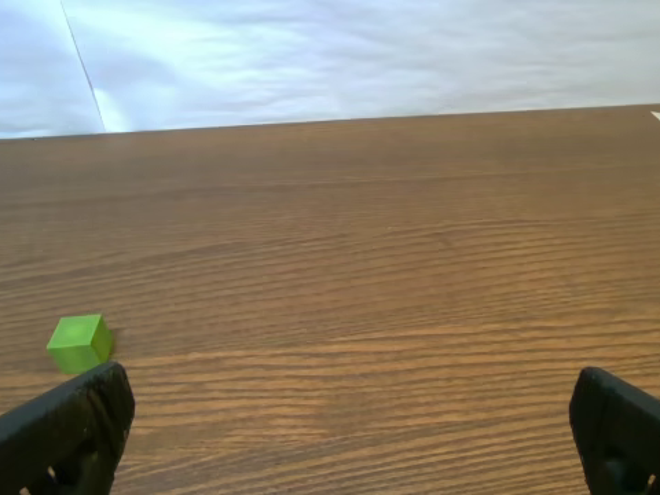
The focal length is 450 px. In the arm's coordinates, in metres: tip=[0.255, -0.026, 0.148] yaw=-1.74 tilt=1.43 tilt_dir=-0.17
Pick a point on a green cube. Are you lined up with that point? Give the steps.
Green cube: pixel (80, 344)
Spot straight below the gripper: below the picture
Offset right in the picture: about -0.175 m
Offset up in the picture: about 0.130 m
Picture right, in the arm's axes = (cos(yaw), sin(yaw)) = (cos(-1.74), sin(-1.74)) = (-0.168, -0.986)
Picture up, in the arm's axes = (-sin(yaw), cos(yaw)) = (0.986, -0.168)
Move = offset right * picture right + offset up * picture up = -0.175 * (-0.168, -0.986) + 0.130 * (0.986, -0.168) = (0.158, 0.151) m
Target = tip + move = (0.255, -0.026) + (0.158, 0.151) = (0.413, 0.125) m
Distance to move = sqrt(0.158^2 + 0.151^2) = 0.219 m
Lined up (within 0.02 m)? 0.219 >= 0.02, so no
